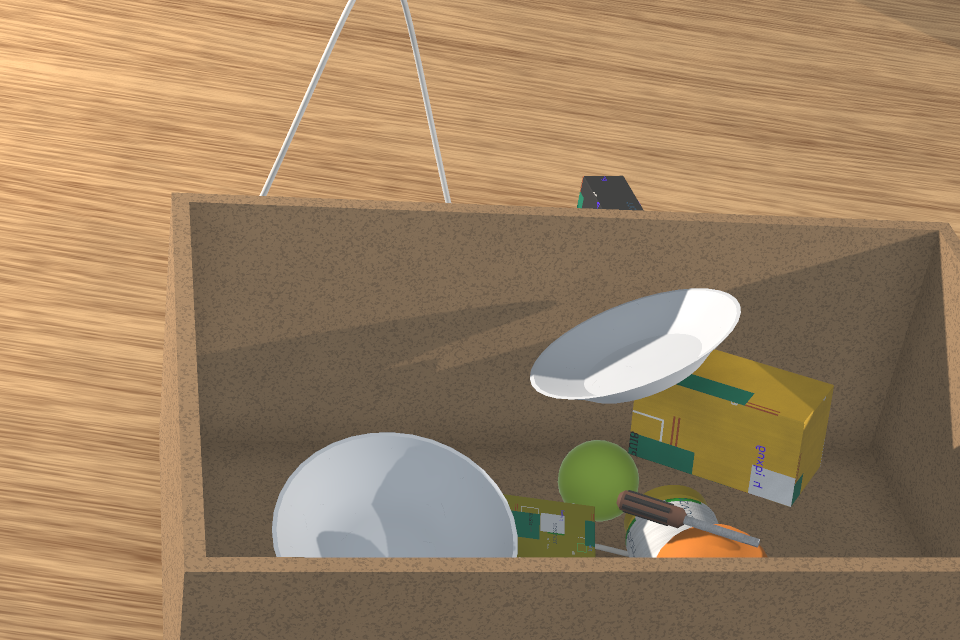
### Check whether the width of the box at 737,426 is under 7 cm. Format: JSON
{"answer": false}

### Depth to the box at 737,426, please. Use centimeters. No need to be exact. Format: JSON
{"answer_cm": 135}

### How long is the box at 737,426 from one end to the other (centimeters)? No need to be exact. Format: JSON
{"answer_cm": 13}

